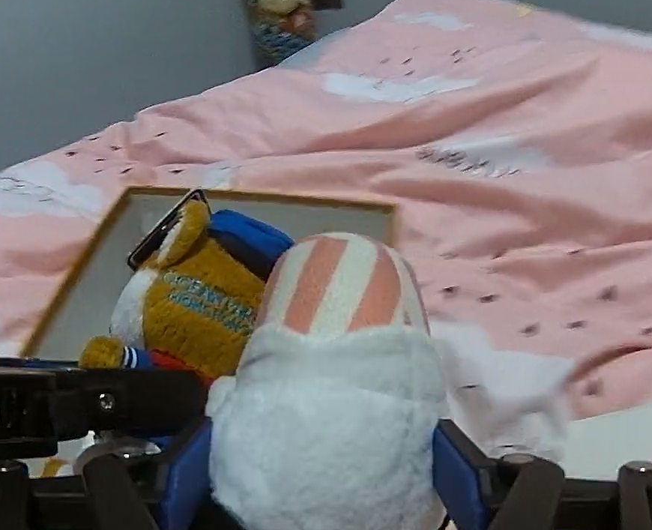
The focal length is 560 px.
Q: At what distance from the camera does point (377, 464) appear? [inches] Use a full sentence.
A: From where the picture was taken, point (377, 464) is about 4.9 inches away.
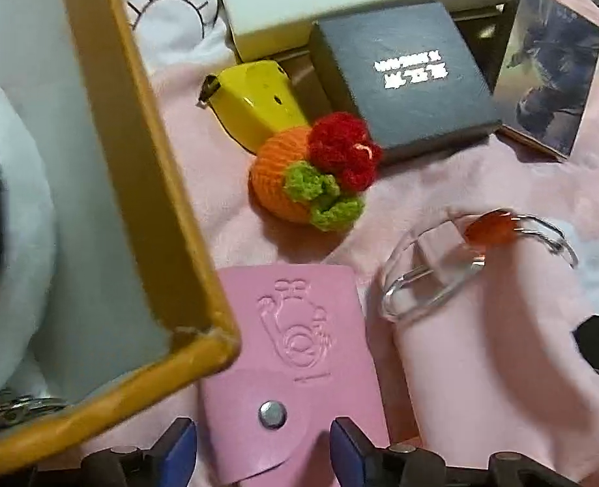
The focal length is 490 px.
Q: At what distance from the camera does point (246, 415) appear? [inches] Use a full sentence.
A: From where the picture was taken, point (246, 415) is about 5.7 inches away.
